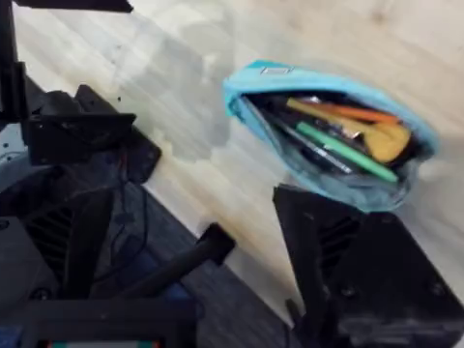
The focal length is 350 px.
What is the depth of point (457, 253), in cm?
36.8
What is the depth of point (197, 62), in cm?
49.8
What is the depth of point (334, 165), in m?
0.392
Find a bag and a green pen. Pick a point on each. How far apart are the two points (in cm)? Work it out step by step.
Bag: pixel (267, 76), depth ≈ 39.1 cm
Green pen: pixel (332, 143), depth ≈ 37.8 cm
Offset across the image ≈ 10.0 cm
Depth offset = 39.1 - 37.8 = 1.3 cm
Total distance = √(offset across the image² + depth offset²) = √(10.0² + 1.3²) = 10.1 cm
